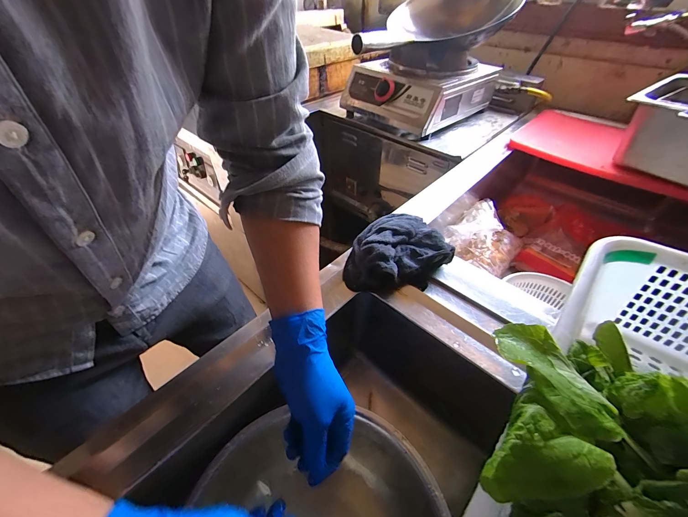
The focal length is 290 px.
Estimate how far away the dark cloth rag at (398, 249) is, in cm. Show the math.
Edges: (349, 253), (454, 253)
Real size ≈ 16.1 cm
Apparent size = 454 - 349 = 105 px
Distance from the camera = focal length · real size / apparent size = 290 · 16.1 / 105 = 44.5 cm
